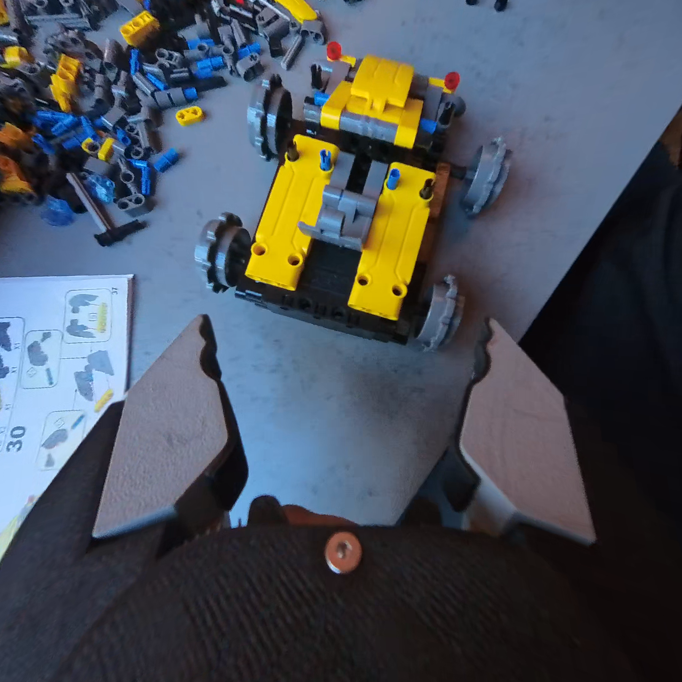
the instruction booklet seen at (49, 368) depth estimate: 16.6 cm
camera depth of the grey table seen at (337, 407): 16.8 cm
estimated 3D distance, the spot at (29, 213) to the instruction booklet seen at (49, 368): 9.2 cm
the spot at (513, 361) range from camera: 9.6 cm
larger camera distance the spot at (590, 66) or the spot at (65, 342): the spot at (590, 66)
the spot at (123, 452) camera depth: 7.1 cm
